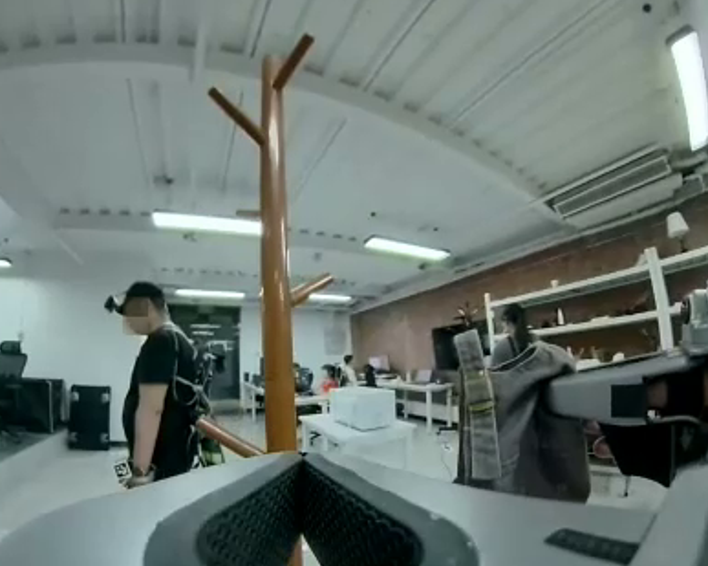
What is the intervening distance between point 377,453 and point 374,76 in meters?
3.783

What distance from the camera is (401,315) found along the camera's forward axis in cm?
558.9

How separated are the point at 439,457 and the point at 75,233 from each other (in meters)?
5.243

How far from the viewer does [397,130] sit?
1.774 meters

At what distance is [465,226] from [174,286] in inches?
181.10

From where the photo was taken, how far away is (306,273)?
5.149 metres

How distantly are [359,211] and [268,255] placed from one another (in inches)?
118.09

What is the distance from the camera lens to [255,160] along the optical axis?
214.0cm

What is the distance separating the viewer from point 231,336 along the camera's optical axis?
16.263 ft

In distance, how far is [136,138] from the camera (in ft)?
5.181

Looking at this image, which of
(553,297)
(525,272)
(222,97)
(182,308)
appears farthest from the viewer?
(182,308)

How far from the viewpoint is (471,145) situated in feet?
7.051

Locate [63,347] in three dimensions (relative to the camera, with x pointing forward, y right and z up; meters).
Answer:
(2.449, -3.948, -0.770)

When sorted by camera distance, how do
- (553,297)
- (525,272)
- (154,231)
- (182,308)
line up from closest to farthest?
(154,231), (553,297), (525,272), (182,308)

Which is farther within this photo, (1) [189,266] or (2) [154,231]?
(1) [189,266]

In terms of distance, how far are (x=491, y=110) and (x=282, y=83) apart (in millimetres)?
2101

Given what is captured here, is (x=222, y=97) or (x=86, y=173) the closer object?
(x=222, y=97)

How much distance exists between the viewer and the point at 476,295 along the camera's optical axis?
4413 millimetres

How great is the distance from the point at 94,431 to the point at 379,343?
523.2 centimetres

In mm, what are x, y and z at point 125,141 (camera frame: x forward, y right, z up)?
(1572, -1656, 1148)

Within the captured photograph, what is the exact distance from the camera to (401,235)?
12.686 ft

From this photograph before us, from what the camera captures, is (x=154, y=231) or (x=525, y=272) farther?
(x=525, y=272)

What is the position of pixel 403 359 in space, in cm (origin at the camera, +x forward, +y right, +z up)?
(532.5, 99.5, -148.4)
